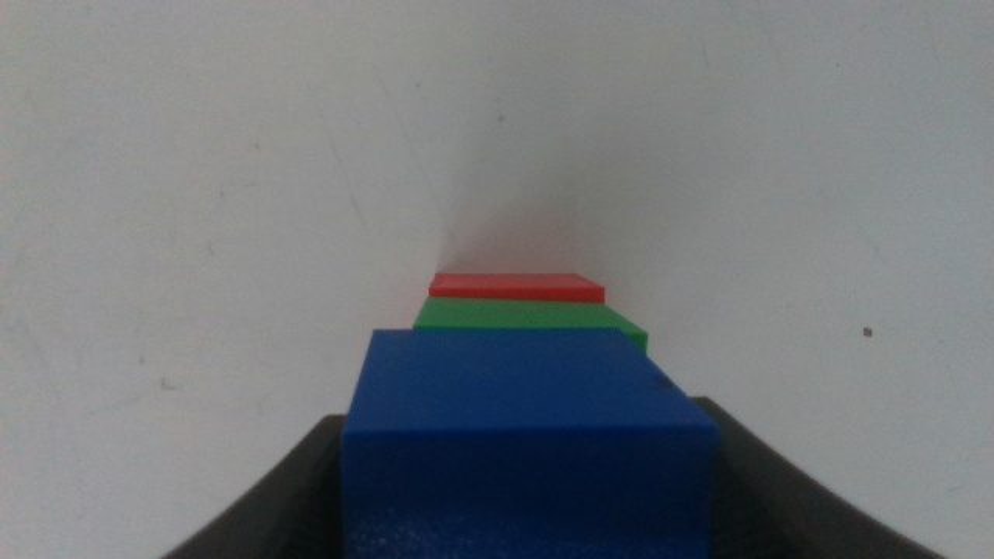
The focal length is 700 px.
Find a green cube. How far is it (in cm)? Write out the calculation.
Position in the image: (446, 312)
Endpoints: (423, 307), (641, 328)
Apparent size = sqrt((641 - 423)**2 + (328 - 307)**2) = 219 px
Real size ~ 6.3 cm
Distance from the camera = focal length * real size / apparent size = 700 * 6.3 / 219 = 20.1 cm
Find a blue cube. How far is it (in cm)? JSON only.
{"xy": [530, 443], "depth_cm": 10.5}
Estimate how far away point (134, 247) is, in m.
0.24
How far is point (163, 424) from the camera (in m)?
0.25
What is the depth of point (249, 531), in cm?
7.9
